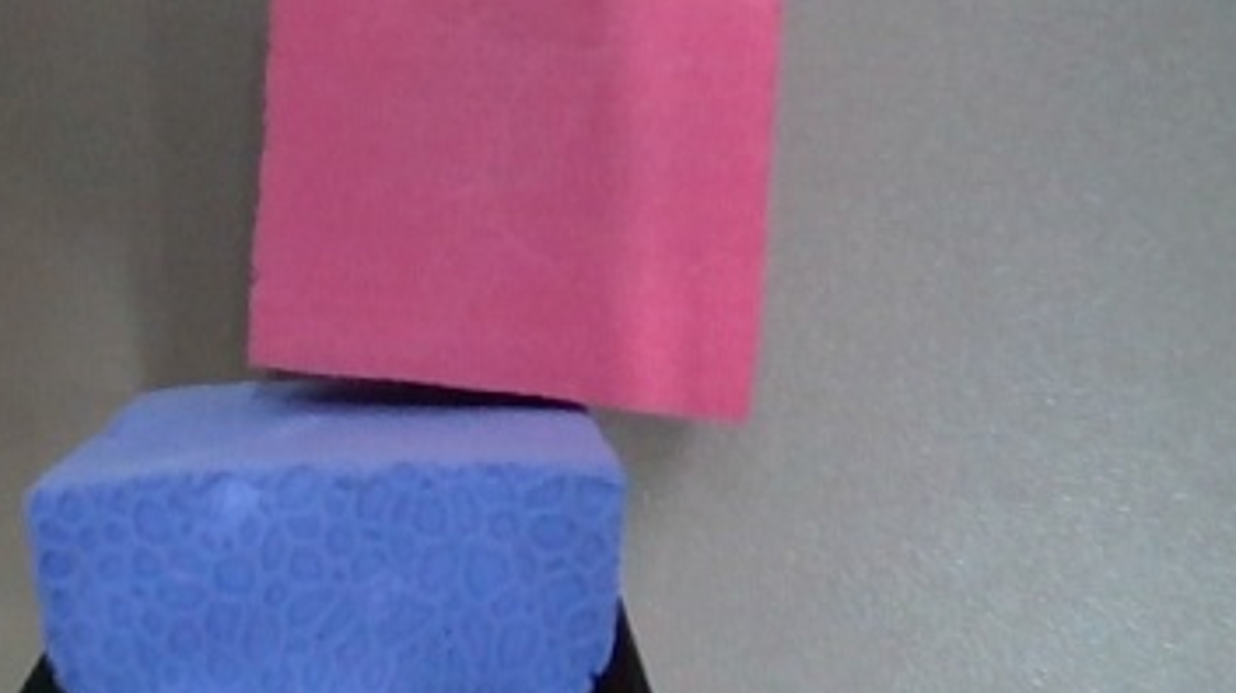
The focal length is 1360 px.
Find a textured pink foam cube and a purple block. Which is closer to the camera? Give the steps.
Textured pink foam cube: at (519, 85), depth ≈ 15.7 cm
Purple block: at (334, 607), depth ≈ 13.0 cm
Compare the depths: 13.0 < 15.7
Answer: purple block
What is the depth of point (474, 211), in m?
0.16
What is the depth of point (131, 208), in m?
0.23
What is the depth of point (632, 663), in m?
0.14
